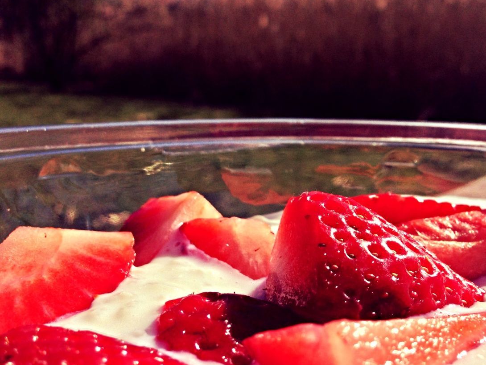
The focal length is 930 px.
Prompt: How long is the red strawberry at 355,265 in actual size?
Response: About 29 mm.

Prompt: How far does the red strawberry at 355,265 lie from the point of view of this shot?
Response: About 123 mm.

